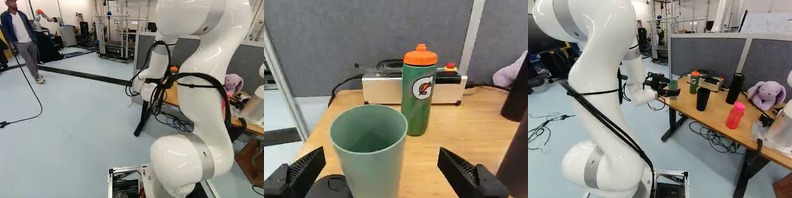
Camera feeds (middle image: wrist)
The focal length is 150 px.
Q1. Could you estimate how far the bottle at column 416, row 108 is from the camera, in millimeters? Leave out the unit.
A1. 347

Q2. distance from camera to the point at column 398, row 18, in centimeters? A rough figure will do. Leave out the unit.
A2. 60

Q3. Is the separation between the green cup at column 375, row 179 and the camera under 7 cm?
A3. no

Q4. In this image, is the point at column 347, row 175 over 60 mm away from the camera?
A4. yes

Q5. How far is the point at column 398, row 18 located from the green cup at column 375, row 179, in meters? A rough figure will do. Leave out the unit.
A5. 0.60

